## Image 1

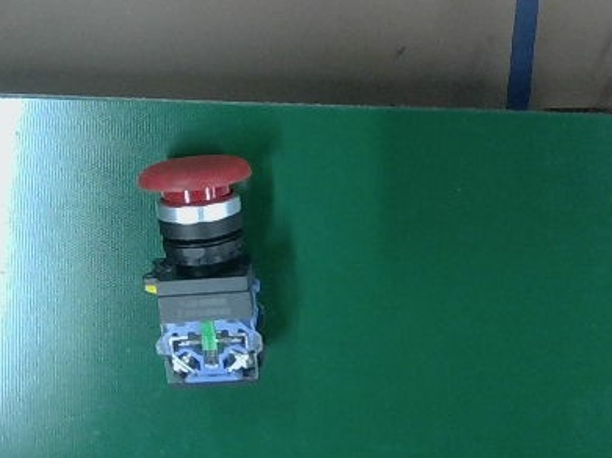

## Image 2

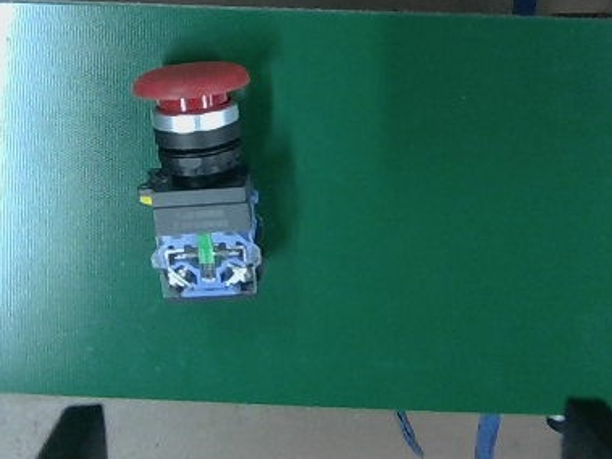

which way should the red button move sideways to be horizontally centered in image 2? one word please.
right
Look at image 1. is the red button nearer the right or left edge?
left
